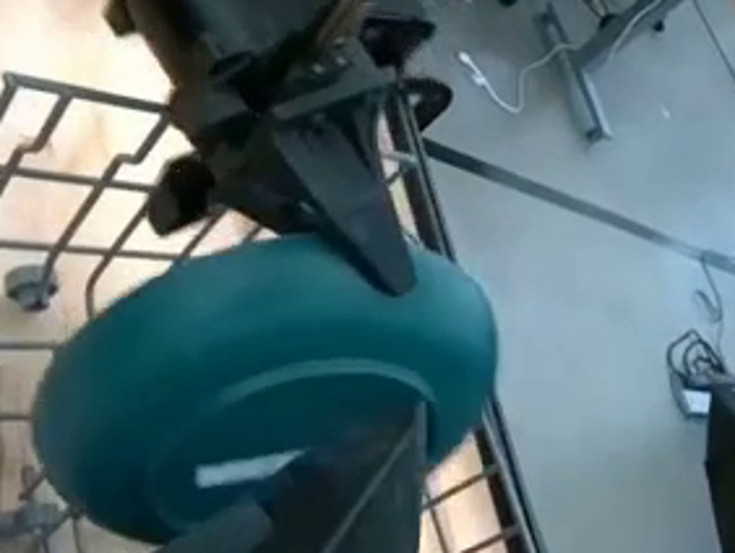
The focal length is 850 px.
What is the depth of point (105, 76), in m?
0.58
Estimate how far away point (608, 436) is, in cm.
230.7
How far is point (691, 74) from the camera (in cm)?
465.2
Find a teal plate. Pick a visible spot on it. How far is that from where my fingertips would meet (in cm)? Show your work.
Where the fingertips would meet: pixel (567, 415), depth ≈ 10.9 cm
Teal plate: pixel (267, 395), depth ≈ 30.1 cm
Ahead = object depth - fingertip depth = 30.1 - 10.9 = 19.2 cm
Right of the fingertips ≈ -8.8 cm
Down from the fingertips ≈ 2.6 cm
Straight-line distance = √(ahead² + right² + down²) = √(19.2² + (-8.8)² + 2.6²) = 21.3 cm
